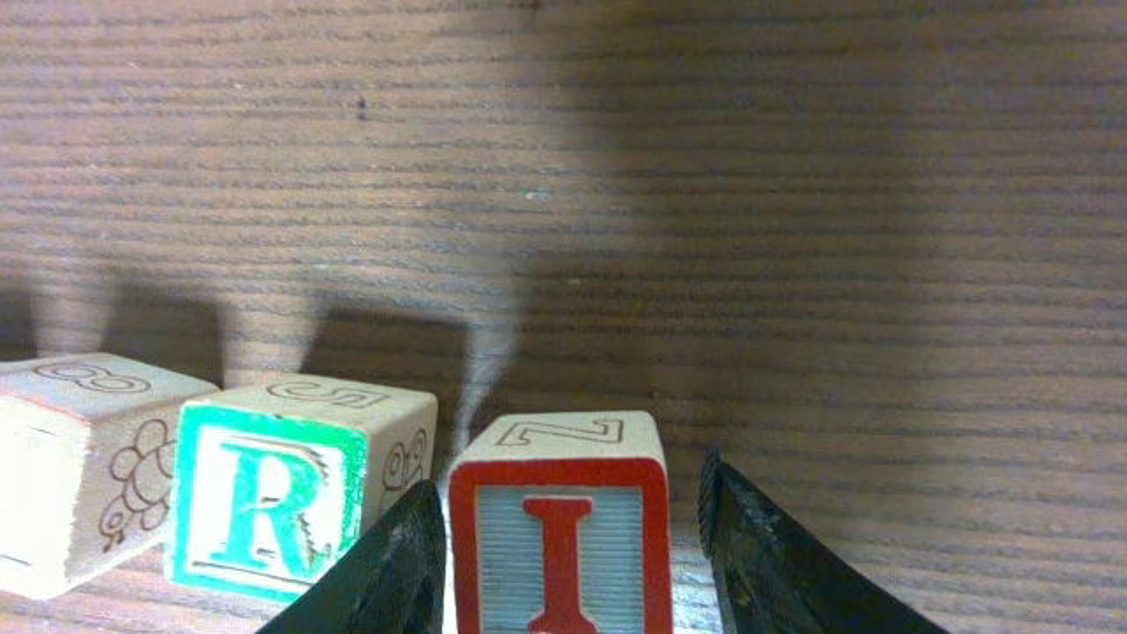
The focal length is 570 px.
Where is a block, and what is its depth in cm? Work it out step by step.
Pixel: (557, 476)
Endpoints: (452, 528), (668, 521)
Span in the image = √((668 − 452)² + (528 − 521)²) = 216 px
Actual span ≈ 3.0 cm
Depth = focal length × actual span ÷ span in the image = 570 × 3.0 ÷ 216 = 7.9 cm
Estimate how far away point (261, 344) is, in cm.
11.5
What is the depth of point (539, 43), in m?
0.11
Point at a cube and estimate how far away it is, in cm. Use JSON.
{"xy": [307, 448], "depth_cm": 8.2}
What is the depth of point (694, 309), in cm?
10.5
